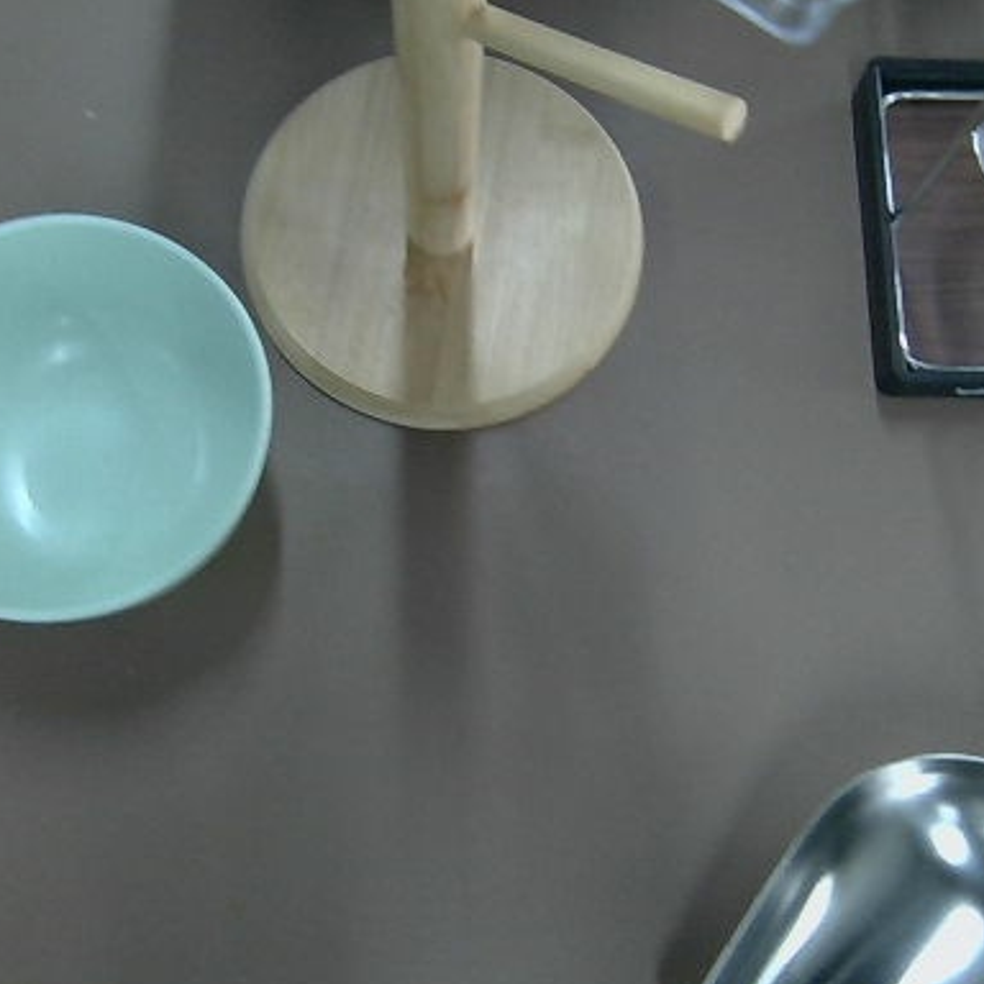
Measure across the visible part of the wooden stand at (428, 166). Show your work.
Real span ≈ 14.4 cm
Opposite edges: (310, 97), (635, 288)
Apparent span = sqrt((635 - 310)^2 + (288 - 97)^2) = 377 px
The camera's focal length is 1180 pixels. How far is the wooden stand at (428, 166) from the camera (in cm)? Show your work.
Depth = focal length * real span / apparent span = 1180 * 14.4 / 377 = 45.1 cm
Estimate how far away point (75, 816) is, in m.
0.395
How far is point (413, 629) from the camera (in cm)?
41.3
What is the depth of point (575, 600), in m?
0.417
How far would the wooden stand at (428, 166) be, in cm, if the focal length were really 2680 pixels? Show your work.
Depth = focal length * real span / apparent span = 2680 * 14.4 / 377 = 102.4 cm
